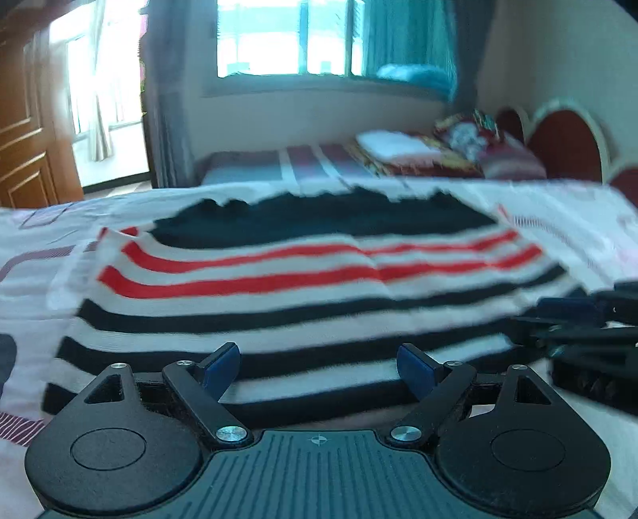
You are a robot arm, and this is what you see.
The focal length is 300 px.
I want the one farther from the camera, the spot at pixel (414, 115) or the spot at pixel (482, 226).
The spot at pixel (414, 115)
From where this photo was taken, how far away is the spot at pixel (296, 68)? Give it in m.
Around 1.49 meters
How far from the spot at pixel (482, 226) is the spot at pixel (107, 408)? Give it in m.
Around 0.37 meters
